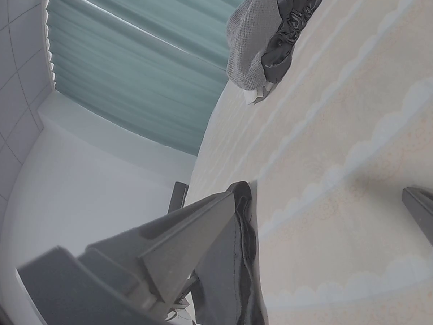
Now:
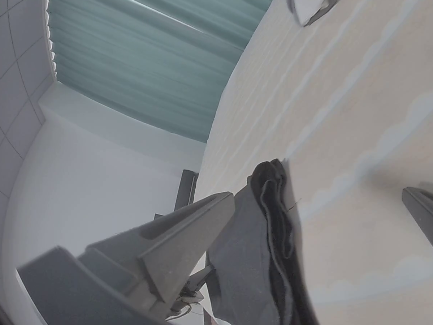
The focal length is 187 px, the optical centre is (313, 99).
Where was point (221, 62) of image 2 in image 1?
[211, 83]
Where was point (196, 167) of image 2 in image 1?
[187, 180]
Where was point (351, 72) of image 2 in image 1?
[255, 176]
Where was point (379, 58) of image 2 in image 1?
[264, 178]
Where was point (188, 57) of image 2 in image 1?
[180, 77]
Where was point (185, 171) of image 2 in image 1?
[177, 183]
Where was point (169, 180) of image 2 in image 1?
[162, 190]
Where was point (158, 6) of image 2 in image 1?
[151, 29]
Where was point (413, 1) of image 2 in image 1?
[286, 143]
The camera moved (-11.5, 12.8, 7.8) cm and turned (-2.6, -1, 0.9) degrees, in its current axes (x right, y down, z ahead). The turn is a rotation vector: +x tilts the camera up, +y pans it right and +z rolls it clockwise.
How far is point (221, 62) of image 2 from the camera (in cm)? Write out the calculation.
Same point in image 1: (211, 83)
Lens distortion: too large to triangulate
Depth: about 169.4 cm
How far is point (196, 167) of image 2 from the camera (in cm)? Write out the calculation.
Same point in image 1: (187, 180)
Lens distortion: too large to triangulate
Depth: about 217.9 cm
